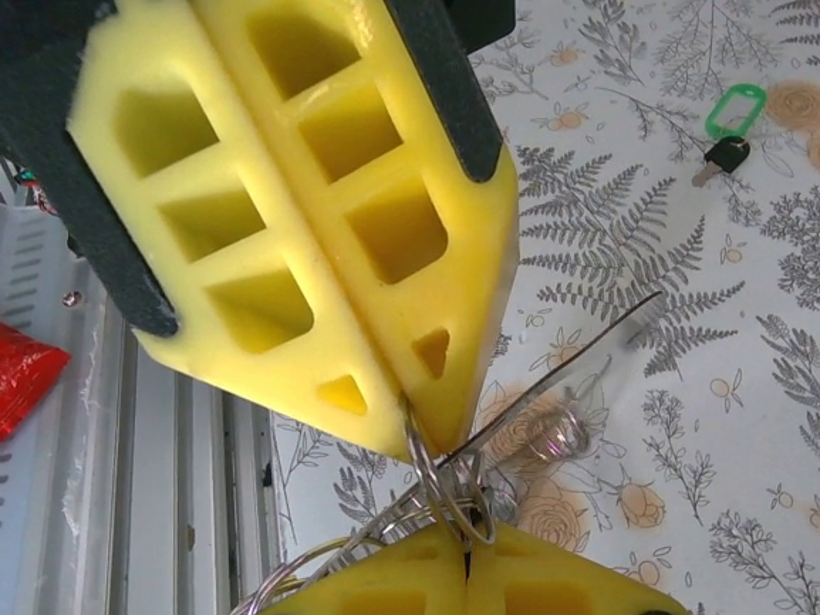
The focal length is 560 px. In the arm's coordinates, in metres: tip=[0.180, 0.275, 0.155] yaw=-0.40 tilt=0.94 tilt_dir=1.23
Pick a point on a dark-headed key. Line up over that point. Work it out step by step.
Dark-headed key: at (725, 156)
Going straight down, the gripper lands at: (493, 601)
Offset right in the picture ≈ 0.135 m
Offset up in the picture ≈ 0.217 m
Picture right, in the arm's axes = (cos(yaw), sin(yaw)) = (cos(-0.40), sin(-0.40)) = (0.921, -0.389)
Picture up, in the arm's axes = (-sin(yaw), cos(yaw)) = (0.389, 0.921)
Move = offset right × picture right + offset up × picture up = 0.135 × (0.921, -0.389) + 0.217 × (0.389, 0.921) = (0.209, 0.147) m
Goal = tip + move = (0.180, 0.275) + (0.209, 0.147) = (0.389, 0.422) m
Length of the move = √(0.209² + 0.147²) = 0.256 m
Lined up before moving (within 0.02 m)? 0.256 ≥ 0.02, so no
